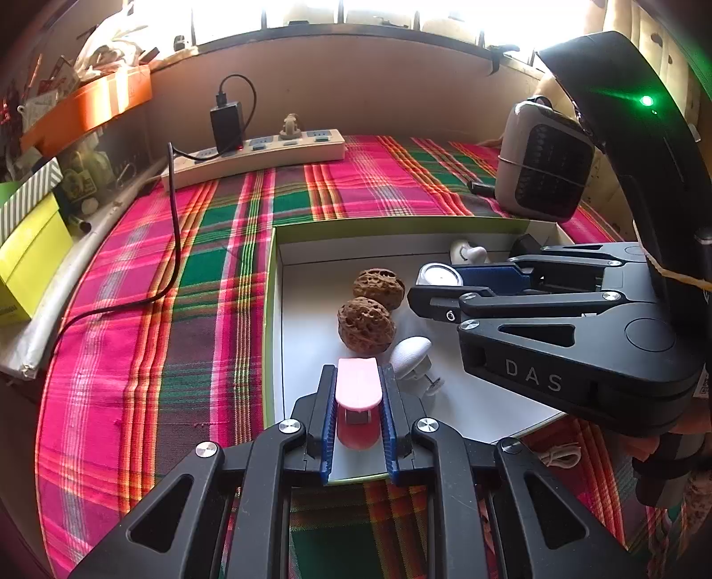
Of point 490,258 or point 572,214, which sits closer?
point 490,258

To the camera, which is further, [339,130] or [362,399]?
[339,130]

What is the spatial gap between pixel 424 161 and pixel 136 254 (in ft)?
1.210

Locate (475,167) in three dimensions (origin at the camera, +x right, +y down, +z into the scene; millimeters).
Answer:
(179, -204, 349)

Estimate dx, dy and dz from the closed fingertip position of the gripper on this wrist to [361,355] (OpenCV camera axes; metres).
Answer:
(0.003, -0.007, 0.015)

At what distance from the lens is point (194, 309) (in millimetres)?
163

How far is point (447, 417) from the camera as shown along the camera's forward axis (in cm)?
12.6

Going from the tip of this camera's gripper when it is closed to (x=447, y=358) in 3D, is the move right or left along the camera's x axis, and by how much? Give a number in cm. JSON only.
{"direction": "right", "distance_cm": 5.2}

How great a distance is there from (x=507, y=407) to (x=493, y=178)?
12.86 inches

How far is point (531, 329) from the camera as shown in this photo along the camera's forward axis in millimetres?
72

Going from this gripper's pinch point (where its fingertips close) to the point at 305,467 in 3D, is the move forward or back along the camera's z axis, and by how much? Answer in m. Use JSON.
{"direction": "back", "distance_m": 0.066}

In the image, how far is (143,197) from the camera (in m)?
0.285

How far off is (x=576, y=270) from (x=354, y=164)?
28.5 centimetres

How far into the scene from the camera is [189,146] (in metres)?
0.399

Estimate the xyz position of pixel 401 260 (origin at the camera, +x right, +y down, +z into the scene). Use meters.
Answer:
(0.033, -0.030, 0.194)

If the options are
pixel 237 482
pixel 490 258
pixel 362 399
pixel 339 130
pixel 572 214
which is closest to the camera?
pixel 237 482

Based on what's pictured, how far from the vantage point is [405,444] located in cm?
7.2

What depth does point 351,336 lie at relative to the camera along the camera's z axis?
13.4 cm

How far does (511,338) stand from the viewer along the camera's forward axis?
0.071m

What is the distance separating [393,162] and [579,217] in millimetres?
294

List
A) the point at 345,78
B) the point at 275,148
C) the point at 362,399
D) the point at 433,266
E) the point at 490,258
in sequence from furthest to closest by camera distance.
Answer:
the point at 345,78 → the point at 275,148 → the point at 490,258 → the point at 433,266 → the point at 362,399

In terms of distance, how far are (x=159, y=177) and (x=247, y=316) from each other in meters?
0.328

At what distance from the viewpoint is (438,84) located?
0.382 m

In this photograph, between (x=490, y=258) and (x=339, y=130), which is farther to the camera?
(x=339, y=130)

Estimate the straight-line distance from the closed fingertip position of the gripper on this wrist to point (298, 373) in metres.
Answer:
0.031

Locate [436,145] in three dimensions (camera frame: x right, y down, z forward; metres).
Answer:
(0.137, -0.267, 0.398)

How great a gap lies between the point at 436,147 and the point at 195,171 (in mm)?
370
